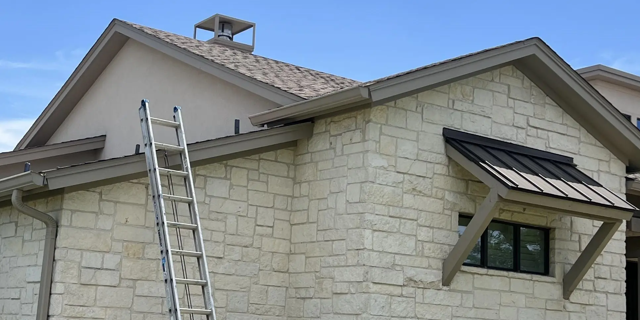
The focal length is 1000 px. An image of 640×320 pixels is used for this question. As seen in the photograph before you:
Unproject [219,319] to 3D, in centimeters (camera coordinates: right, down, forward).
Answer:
(-111, 175, 1102)

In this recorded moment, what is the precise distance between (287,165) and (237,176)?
716mm

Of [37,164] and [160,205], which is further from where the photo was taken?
[37,164]

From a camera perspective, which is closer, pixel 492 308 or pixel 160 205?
pixel 160 205

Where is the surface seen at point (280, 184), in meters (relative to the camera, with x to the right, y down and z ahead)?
(-0.47, 0.29, 11.73)

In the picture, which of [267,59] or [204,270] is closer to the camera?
[204,270]

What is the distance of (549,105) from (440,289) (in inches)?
126

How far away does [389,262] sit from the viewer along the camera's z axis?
10.9 meters

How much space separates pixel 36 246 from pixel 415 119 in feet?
14.5

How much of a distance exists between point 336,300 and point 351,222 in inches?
33.8

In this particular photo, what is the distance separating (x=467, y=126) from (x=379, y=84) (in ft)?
5.95

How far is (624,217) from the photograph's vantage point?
1187 centimetres

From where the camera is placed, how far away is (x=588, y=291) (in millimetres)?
12818

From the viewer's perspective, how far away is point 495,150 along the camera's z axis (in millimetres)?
12049

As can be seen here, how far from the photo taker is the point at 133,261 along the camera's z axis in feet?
34.6

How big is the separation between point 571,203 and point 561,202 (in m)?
0.14

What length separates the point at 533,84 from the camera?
42.3 ft

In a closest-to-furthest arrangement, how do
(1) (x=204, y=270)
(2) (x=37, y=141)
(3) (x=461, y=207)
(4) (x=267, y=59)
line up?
(1) (x=204, y=270) < (3) (x=461, y=207) < (4) (x=267, y=59) < (2) (x=37, y=141)

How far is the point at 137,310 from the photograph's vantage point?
10492 mm

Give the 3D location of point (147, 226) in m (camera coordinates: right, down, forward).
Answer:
(-1.86, 0.71, 10.71)

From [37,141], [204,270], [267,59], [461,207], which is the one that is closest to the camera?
[204,270]

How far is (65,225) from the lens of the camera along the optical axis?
1014 cm

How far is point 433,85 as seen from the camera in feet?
37.3
